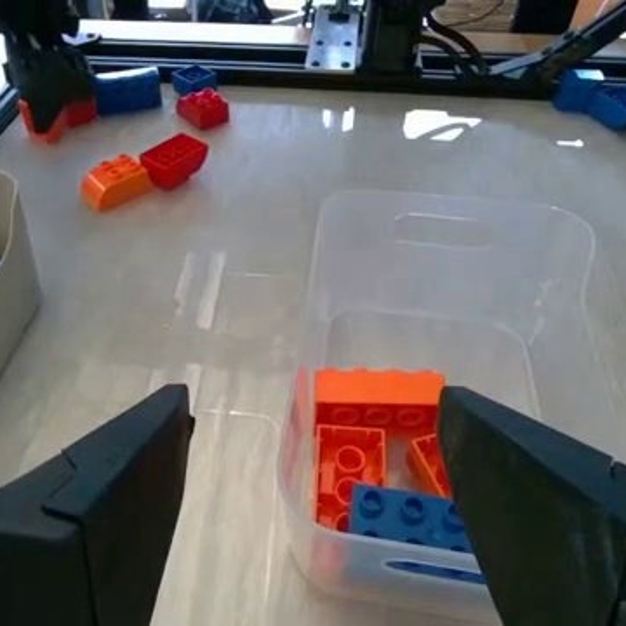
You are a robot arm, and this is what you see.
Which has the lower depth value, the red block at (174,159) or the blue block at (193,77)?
The red block.
